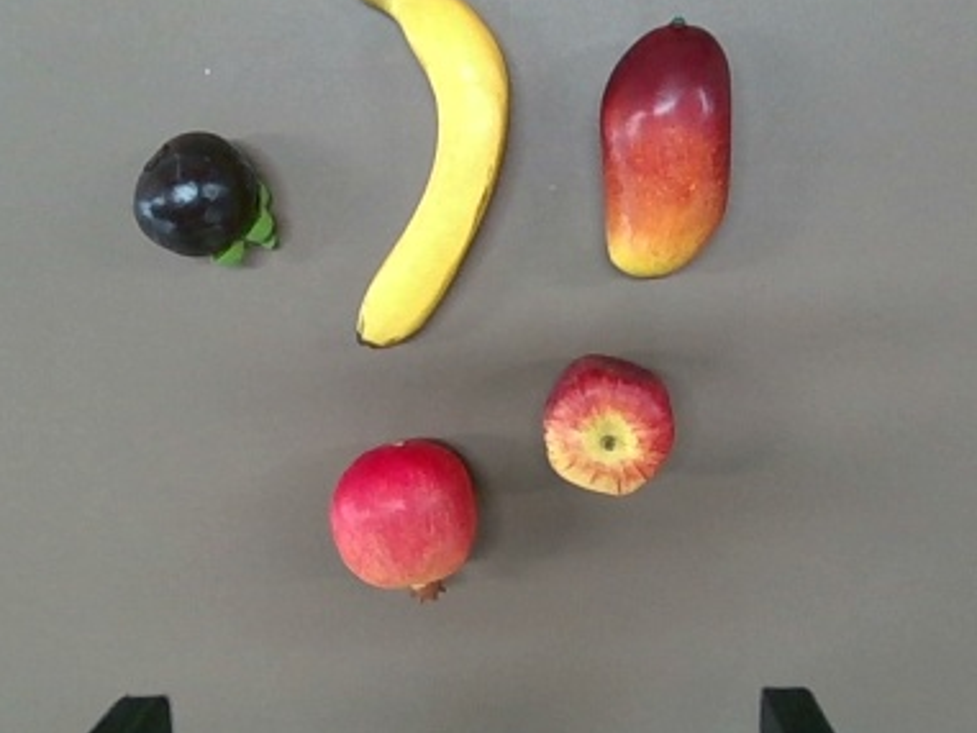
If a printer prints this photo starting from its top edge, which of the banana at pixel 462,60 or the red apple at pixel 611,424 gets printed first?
The banana.
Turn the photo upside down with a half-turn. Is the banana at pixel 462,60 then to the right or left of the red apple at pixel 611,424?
Right.
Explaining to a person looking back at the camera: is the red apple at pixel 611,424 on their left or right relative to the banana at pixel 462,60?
Left.
